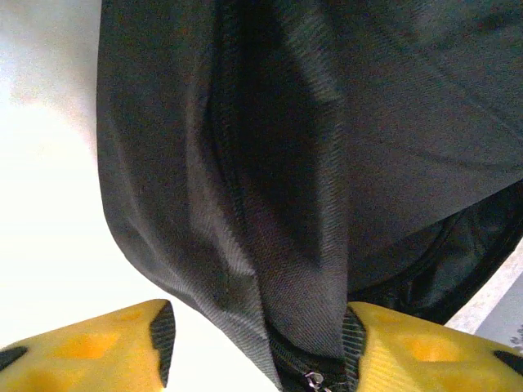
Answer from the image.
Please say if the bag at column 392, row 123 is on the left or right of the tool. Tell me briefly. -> Right, as far as I can tell.
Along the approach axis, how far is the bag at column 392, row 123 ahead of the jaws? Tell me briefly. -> 3.7 in ahead.
